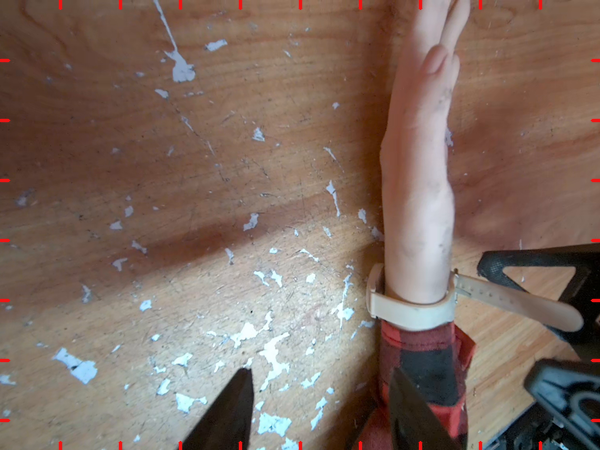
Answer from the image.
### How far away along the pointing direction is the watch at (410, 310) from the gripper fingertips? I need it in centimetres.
6 cm.

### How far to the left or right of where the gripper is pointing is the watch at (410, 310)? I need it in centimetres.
Right: 5 cm.

